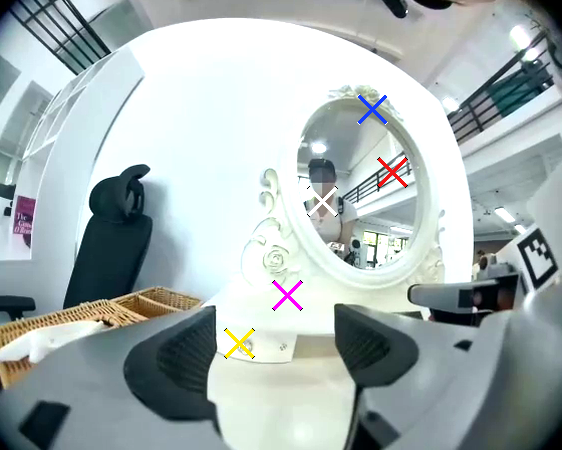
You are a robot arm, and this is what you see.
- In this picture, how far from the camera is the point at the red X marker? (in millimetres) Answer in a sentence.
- It's about 450 millimeters away.
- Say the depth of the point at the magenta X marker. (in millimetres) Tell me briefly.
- 352 millimeters or so.
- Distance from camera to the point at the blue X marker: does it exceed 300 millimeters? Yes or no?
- Yes.
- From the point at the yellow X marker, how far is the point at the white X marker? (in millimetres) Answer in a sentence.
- I get 384 millimeters.
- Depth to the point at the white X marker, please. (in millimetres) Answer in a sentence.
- It's roughly 411 millimeters from the lens.
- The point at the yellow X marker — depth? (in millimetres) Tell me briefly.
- Close to 222 millimeters.
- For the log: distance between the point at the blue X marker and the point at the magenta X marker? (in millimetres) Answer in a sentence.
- It comes to 700 millimeters.
